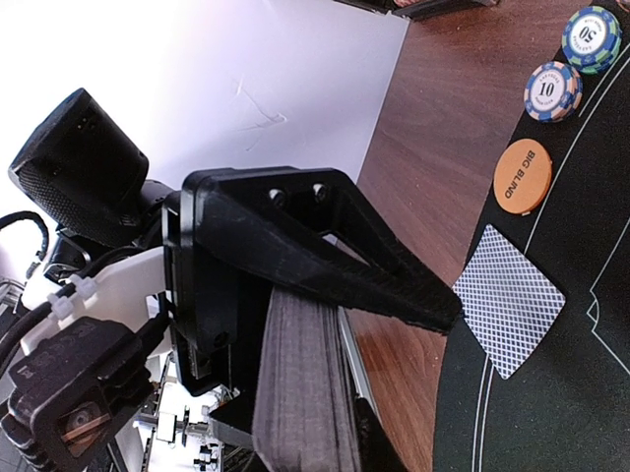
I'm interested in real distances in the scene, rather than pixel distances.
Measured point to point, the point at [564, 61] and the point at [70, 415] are 28.3 cm apart.
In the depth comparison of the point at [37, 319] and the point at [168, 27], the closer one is the point at [37, 319].
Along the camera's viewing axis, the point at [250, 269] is 9.5 cm out.
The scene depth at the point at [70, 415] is 6.6 cm.
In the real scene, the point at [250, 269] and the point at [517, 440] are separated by 17.3 cm, point to point.
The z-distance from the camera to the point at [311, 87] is 47.7 cm.
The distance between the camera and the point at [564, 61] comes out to 14.8 cm.
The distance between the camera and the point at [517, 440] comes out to 13.9 cm.
